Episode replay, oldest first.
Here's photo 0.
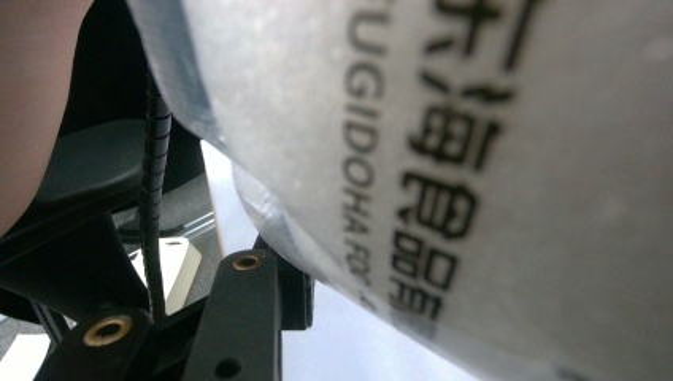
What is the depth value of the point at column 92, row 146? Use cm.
25.0 cm

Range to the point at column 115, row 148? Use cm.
24.4 cm

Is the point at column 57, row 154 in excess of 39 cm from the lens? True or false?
false

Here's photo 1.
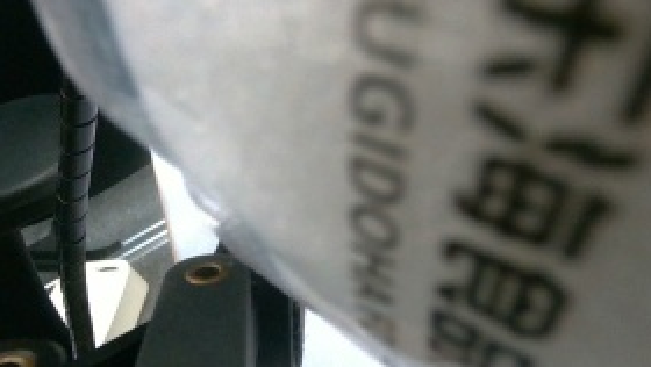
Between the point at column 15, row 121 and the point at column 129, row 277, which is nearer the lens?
the point at column 15, row 121

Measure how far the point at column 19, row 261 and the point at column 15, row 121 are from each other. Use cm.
7.5 cm

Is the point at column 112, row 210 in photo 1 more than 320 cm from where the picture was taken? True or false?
false

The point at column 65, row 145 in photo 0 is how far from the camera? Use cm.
25.6 cm

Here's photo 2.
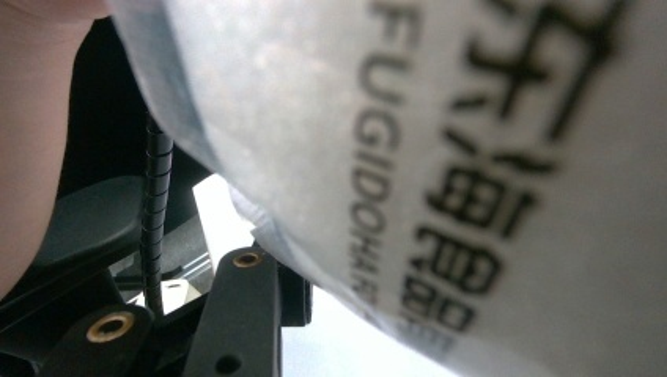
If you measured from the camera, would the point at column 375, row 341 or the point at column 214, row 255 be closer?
the point at column 375, row 341

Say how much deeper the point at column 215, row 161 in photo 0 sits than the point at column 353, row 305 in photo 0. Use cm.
14.0 cm

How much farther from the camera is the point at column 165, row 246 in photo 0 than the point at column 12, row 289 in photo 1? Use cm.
83.4 cm

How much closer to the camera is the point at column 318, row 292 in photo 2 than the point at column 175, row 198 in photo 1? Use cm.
7.4 cm

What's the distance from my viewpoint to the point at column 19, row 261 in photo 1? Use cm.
27.7 cm

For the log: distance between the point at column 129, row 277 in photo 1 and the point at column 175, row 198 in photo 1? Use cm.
88.5 cm

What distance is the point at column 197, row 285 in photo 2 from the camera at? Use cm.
113.6 cm

